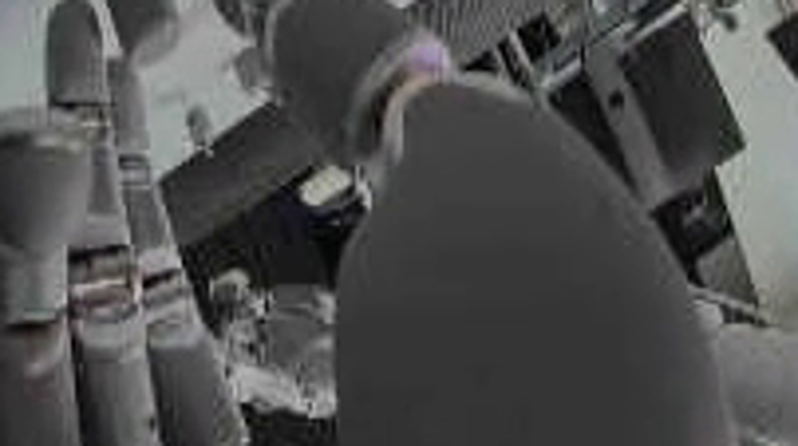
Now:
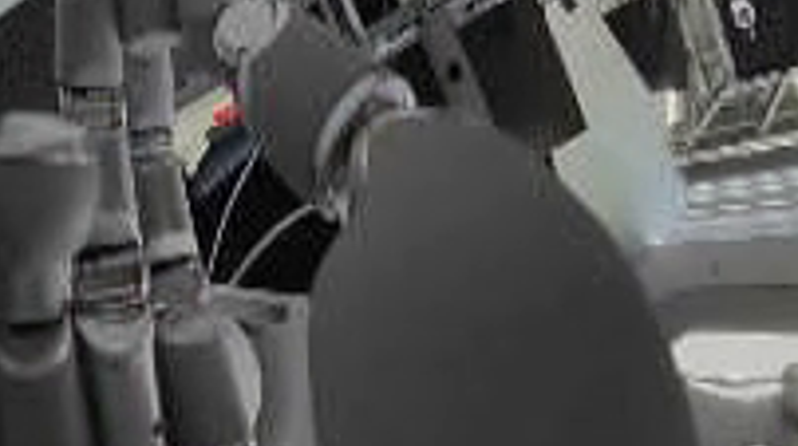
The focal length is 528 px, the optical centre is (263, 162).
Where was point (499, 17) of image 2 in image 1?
[658, 43]
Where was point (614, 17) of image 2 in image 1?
[778, 34]
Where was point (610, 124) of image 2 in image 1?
[771, 142]
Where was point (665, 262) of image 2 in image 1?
out of view
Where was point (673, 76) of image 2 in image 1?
out of view
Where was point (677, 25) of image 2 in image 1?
out of view
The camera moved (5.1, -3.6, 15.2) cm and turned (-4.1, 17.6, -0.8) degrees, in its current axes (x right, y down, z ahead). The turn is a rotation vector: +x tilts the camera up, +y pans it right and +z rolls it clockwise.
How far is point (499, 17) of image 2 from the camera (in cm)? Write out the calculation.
In image 1: (658, 43)
Lens distortion: too large to triangulate
Depth by eye ≈ 108.6 cm
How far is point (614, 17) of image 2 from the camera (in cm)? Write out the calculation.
In image 1: (778, 34)
Lens distortion: too large to triangulate
Depth by eye ≈ 256.3 cm
